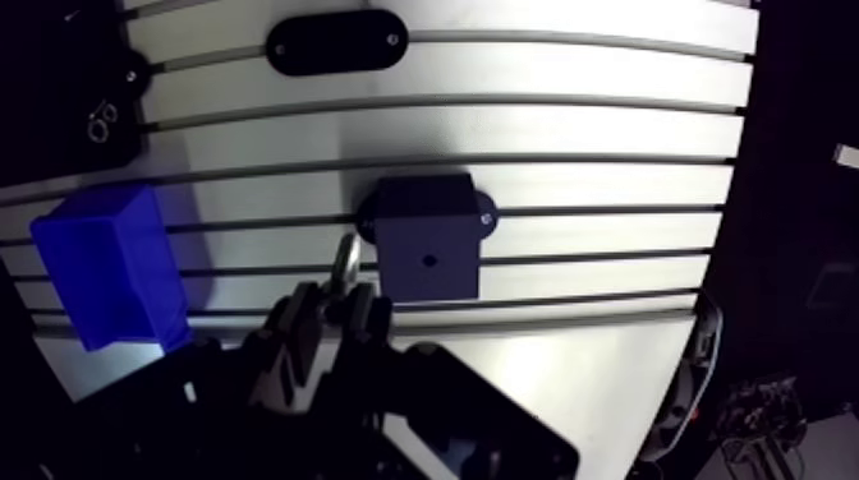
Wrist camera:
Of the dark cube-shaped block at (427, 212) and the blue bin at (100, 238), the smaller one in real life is the dark cube-shaped block.
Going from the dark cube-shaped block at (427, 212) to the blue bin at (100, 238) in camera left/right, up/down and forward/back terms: 12.6 inches to the left, 0.5 inches down and 2.6 inches forward.
